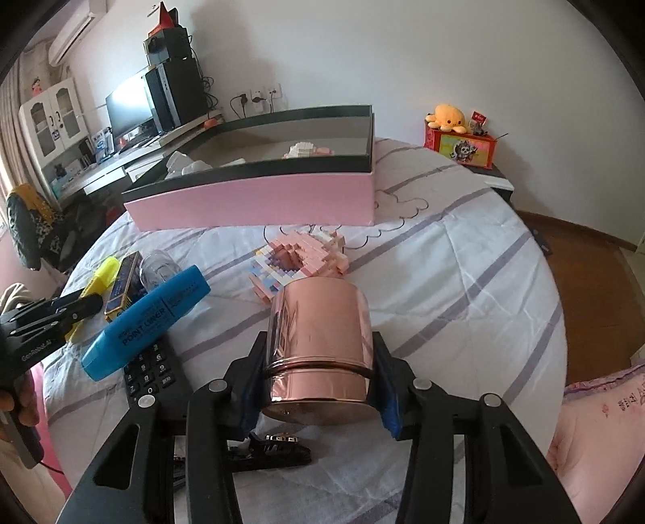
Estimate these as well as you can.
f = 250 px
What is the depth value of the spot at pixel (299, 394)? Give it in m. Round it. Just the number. 0.07
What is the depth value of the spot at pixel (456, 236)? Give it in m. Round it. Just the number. 0.17
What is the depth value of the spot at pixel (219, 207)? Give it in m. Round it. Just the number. 0.21
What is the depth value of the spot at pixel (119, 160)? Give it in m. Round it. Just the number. 0.83
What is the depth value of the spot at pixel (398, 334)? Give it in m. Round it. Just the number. 0.12
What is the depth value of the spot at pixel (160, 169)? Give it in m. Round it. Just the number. 0.27
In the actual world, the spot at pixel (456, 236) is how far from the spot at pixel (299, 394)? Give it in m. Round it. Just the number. 0.16
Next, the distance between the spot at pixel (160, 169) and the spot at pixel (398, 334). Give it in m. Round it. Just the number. 0.34
